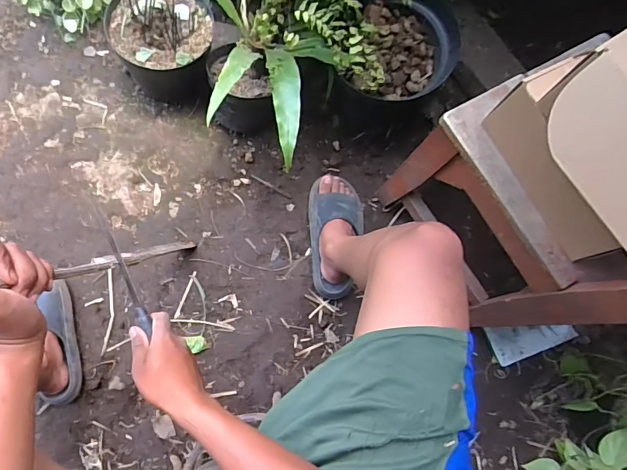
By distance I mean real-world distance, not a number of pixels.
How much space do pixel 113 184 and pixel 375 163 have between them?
2.080 feet

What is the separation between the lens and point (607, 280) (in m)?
0.66

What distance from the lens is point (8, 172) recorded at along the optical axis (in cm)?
90.7

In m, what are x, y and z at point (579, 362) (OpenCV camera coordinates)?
(0.630, 0.314, 1.090)

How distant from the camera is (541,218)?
71.8cm

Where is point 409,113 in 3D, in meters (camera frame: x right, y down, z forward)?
(0.231, -0.297, 1.141)

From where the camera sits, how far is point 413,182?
3.077ft

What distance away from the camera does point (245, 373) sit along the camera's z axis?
0.92 m

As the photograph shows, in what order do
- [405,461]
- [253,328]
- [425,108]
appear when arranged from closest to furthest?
[405,461], [253,328], [425,108]

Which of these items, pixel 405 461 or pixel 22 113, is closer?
pixel 405 461

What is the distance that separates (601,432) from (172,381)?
3.142 feet

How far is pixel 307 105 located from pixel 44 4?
710mm

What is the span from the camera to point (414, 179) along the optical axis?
3.045 ft

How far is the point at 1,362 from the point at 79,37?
98.7 centimetres

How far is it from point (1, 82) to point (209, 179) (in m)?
0.55

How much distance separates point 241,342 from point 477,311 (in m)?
0.51

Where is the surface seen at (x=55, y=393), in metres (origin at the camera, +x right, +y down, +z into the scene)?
(-0.513, 0.313, 0.763)

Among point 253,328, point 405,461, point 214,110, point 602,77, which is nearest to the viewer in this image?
point 405,461

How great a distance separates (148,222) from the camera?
36.84 inches

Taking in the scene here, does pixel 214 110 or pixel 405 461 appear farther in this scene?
pixel 214 110

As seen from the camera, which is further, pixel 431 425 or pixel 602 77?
pixel 602 77

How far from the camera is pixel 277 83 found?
0.73 m

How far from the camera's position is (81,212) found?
919 millimetres
